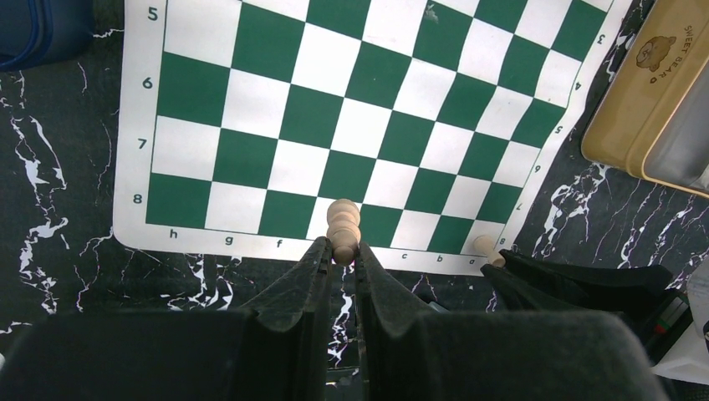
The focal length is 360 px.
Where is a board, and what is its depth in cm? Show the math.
Pixel: (397, 104)
Endpoints: (119, 137), (564, 137)
Size in the image = 564 - 119 = 445 px
Actual size ~ 33.9 cm
Depth = focal length * actual size / size in the image = 360 * 33.9 / 445 = 27.4 cm
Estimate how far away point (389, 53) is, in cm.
23.8
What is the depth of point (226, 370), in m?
0.03
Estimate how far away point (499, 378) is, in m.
0.03
